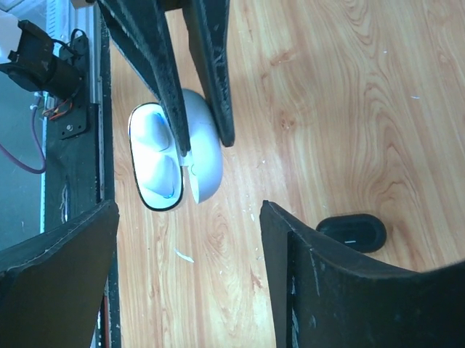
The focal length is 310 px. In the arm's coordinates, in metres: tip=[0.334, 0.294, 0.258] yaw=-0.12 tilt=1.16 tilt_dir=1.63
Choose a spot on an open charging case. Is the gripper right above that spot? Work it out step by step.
Open charging case: pixel (206, 170)
Where the gripper would land: (184, 209)
Offset right in the image ~ 0.020 m
Offset up in the image ~ 0.012 m
Image right, in the arm's axes = (cos(yaw), sin(yaw)) = (cos(-0.12), sin(-0.12)) = (0.993, -0.120)
Image up, in the arm's axes = (-sin(yaw), cos(yaw)) = (0.120, 0.993)
Move = offset right * image right + offset up * image up = 0.020 * (0.993, -0.120) + 0.012 * (0.120, 0.993) = (0.021, 0.010) m
New position = tip + move = (0.334, 0.294) + (0.021, 0.010) = (0.355, 0.304) m
Distance to move = sqrt(0.021**2 + 0.010**2) = 0.023 m
Lined up (within 0.02 m)? 0.023 >= 0.02, so no
